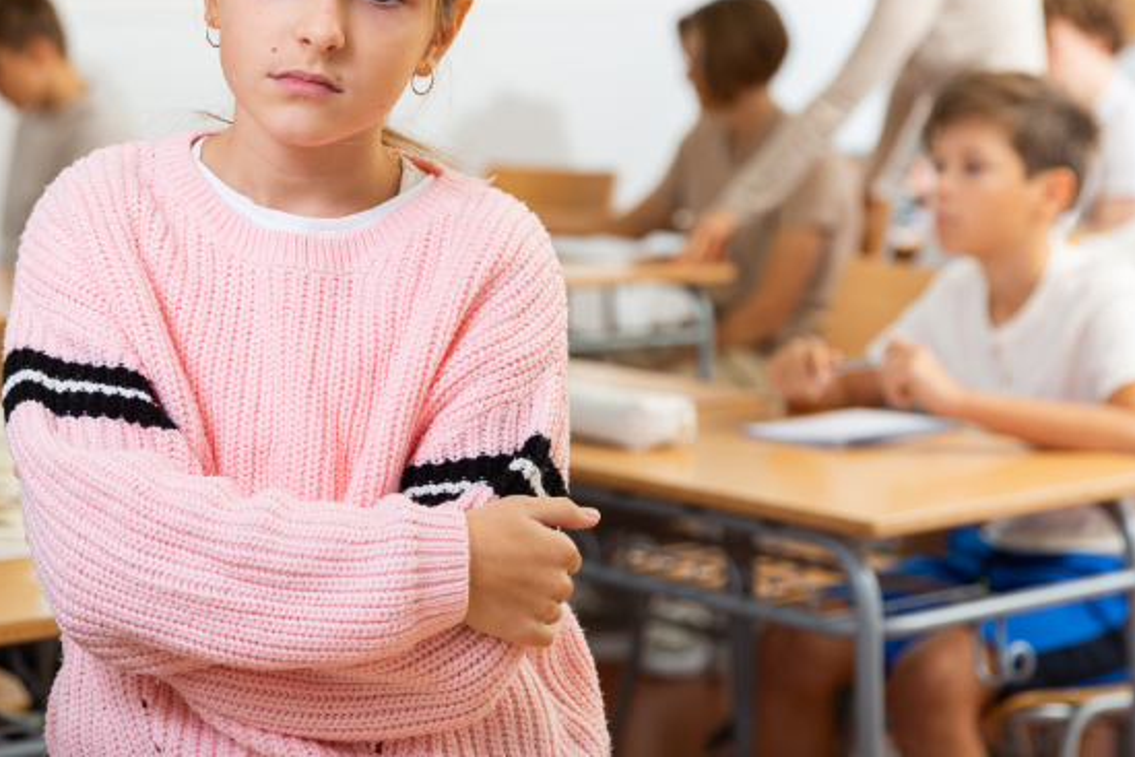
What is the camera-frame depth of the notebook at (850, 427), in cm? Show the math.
Edge pixels: (746, 432), (956, 424)
Physical size parallel to the image plane ≈ 26.7 cm
Apparent size = √((956 − 746)² + (432 − 424)²) = 210 px
Focal length ≈ 2030 px
Depth = focal length × physical size / apparent size = 2030 × 26.7 / 210 = 258.1 cm
